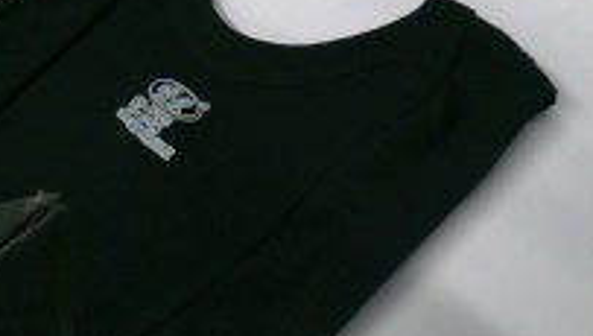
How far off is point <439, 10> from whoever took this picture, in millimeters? approximately 196 mm
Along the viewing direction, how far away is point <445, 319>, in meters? approximately 0.153 m
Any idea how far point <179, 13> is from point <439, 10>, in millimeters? approximately 93 mm
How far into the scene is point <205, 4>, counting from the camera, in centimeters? approximately 22.7 cm
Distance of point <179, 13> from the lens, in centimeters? approximately 23.0 cm
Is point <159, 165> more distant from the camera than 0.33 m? no
